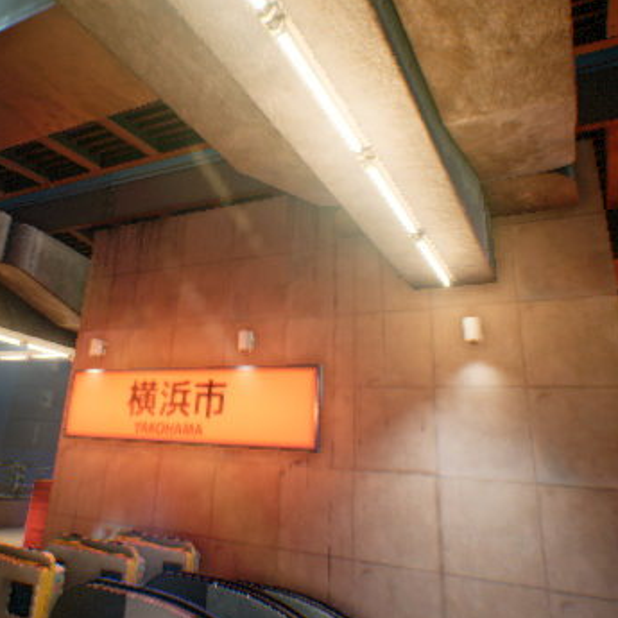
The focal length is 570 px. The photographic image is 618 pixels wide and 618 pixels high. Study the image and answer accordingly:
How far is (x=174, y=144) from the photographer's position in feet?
40.2

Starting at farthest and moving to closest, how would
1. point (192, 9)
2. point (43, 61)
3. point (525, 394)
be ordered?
1. point (525, 394)
2. point (43, 61)
3. point (192, 9)

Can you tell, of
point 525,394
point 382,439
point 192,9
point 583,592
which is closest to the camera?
point 192,9

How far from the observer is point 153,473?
12915mm

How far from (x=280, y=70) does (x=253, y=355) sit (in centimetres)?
814

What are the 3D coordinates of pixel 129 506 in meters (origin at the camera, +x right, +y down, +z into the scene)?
(-4.10, 4.39, 12.93)

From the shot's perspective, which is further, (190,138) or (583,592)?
(190,138)

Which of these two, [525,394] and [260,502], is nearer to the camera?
[525,394]

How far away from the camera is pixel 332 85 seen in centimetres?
557

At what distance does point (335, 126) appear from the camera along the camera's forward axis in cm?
623

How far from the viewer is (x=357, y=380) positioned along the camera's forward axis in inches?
461

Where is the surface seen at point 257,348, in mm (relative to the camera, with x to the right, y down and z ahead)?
(-1220, 822, 12741)

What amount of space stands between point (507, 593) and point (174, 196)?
36.7ft

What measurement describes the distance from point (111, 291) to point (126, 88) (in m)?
8.10

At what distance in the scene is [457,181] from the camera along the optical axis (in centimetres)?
811

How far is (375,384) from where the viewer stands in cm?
1155

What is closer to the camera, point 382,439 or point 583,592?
point 583,592

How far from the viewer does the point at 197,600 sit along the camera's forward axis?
9.15 meters

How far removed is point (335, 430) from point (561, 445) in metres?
3.77

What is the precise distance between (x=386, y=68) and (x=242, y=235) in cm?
868

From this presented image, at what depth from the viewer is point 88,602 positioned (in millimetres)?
7630

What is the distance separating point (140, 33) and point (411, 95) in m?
2.88

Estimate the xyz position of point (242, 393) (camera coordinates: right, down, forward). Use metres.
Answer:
(-1.49, 1.75, 12.36)
